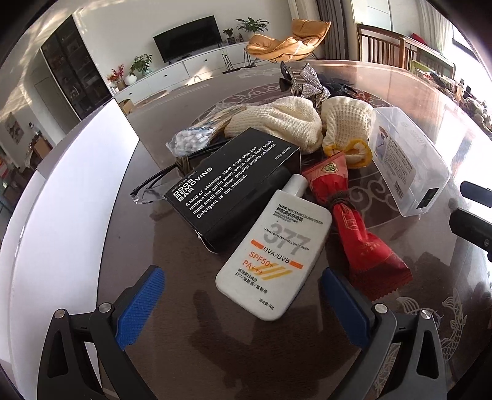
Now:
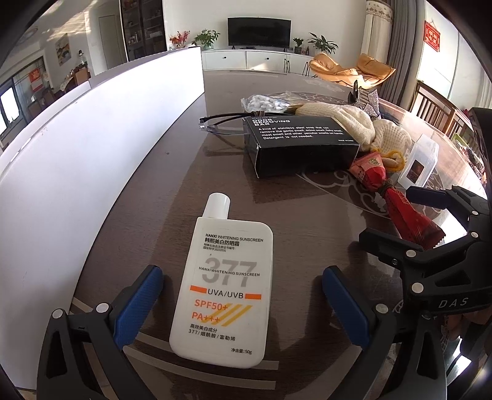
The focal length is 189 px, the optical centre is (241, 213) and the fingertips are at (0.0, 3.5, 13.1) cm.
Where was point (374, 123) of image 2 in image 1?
[321, 108]
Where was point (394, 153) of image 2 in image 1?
[355, 143]
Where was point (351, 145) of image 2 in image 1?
[290, 156]
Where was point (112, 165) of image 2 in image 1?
[79, 270]
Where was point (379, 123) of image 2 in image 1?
[328, 106]
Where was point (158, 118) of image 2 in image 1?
[103, 190]
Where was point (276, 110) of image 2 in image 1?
[200, 143]
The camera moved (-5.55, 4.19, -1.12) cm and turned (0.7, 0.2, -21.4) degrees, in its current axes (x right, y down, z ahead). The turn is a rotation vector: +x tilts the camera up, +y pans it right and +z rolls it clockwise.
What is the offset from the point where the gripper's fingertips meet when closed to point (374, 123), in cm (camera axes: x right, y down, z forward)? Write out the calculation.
Same point in image 1: (321, 108)
Lens distortion: too large to triangulate
Depth ≈ 17.8 cm
Right of the camera ≈ 17.1 cm
Down from the camera ≈ -11.5 cm
From the fingertips = (right, down, depth) − fingertips = (17.1, -11.5, 17.8) − (0.0, 3.5, 13.1) = (17.1, -15.0, 4.7) cm
Is that point where the fingertips would close? no
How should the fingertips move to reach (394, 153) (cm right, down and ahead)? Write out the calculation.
Same point in image 1: (355, 143)
Lens distortion: too large to triangulate
Depth ≈ 15.1 cm
Right of the camera ≈ 17.0 cm
Down from the camera ≈ -6.6 cm
From the fingertips = (right, down, depth) − fingertips = (17.0, -6.6, 15.1) − (0.0, 3.5, 13.1) = (17.0, -10.1, 2.0) cm
Is that point where the fingertips would close? no
